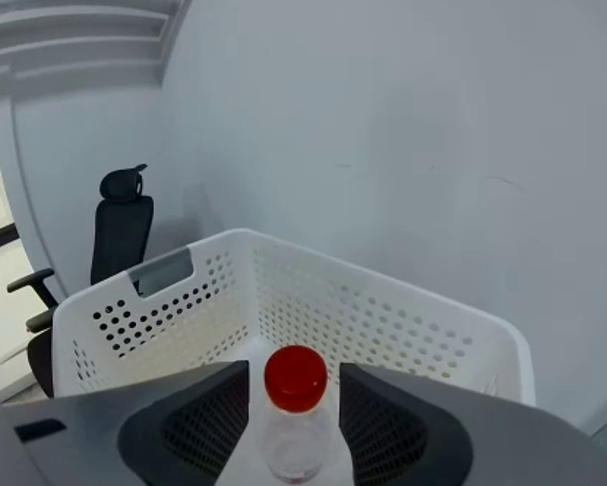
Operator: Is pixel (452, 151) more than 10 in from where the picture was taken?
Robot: yep
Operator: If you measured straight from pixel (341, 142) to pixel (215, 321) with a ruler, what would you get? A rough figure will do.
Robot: 23 in
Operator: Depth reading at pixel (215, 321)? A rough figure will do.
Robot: 12 in
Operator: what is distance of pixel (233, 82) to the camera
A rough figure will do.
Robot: 31 in
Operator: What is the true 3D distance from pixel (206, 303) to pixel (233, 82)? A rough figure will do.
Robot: 36 in
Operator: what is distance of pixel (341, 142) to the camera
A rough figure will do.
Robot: 25 in
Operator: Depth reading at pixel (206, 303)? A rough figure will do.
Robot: 11 in
